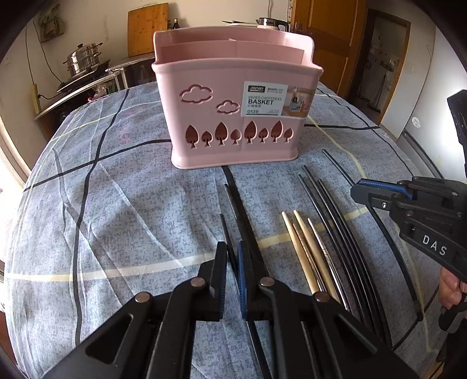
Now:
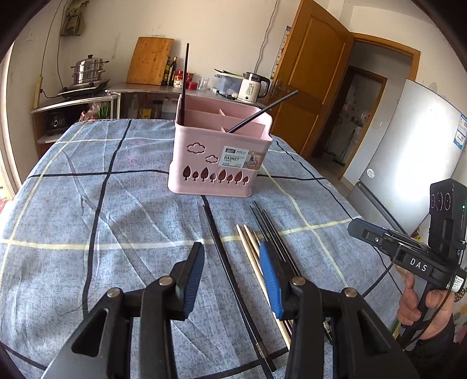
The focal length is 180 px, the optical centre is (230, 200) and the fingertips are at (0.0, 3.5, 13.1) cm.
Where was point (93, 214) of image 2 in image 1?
[74, 227]
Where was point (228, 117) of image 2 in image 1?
[244, 42]
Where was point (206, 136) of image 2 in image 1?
[209, 70]
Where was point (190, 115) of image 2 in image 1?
[178, 49]
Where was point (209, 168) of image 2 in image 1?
[226, 124]
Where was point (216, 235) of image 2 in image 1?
[248, 236]
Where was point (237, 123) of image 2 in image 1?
[259, 48]
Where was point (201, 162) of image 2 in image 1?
[211, 116]
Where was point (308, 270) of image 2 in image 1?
[382, 275]
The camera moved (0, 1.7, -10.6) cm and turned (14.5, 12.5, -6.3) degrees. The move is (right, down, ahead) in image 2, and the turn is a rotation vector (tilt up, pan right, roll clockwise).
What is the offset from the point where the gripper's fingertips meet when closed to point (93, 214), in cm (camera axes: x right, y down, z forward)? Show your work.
Match in image 1: (74, 227)
Lens distortion: too large to triangulate
Estimated depth ~ 19.0 cm
Right of the camera ~ -18.6 cm
Down from the camera ~ 1.9 cm
From the fingertips = (right, down, depth) - fingertips = (-18.6, 1.9, 19.0) - (0.0, 3.5, 13.1) = (-18.6, -1.6, 5.9) cm
Is that point where the fingertips would close? no
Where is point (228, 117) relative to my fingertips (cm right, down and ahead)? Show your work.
Match in image 1: (244, 42)
Lens distortion: too large to triangulate
Estimated depth ~ 26.0 cm
Right of the camera ~ -0.3 cm
Down from the camera ~ -13.0 cm
From the fingertips = (right, down, depth) - fingertips = (-0.3, -13.0, 26.0) - (0.0, 3.5, 13.1) = (-0.3, -16.5, 12.9) cm
Is that point where the fingertips would close? no
